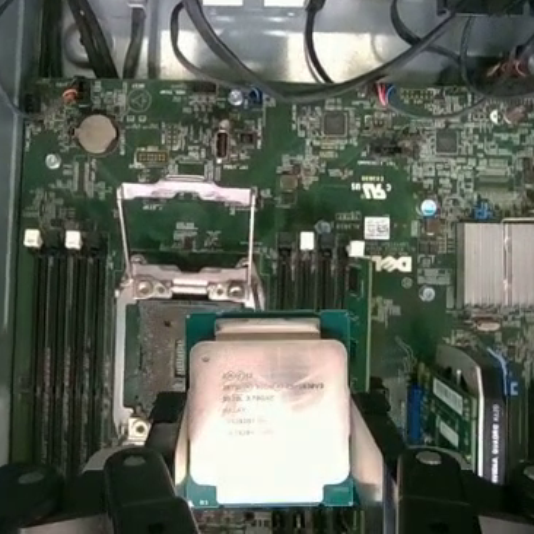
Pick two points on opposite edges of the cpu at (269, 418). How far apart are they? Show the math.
True size ≈ 4.9 cm
Edges: (269, 317), (269, 505)
Size in pixels = 505 - 317 = 188 px
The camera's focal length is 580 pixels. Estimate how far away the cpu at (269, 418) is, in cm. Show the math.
Depth = focal length * true size / size in pixels = 580 * 4.9 / 188 = 15.1 cm
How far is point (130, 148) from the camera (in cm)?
30.2
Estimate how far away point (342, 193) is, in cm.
29.8
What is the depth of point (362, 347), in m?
0.27
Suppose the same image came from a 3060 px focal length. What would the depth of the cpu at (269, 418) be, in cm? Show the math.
Depth = focal length * true size / size in pixels = 3060 * 4.9 / 188 = 79.8 cm
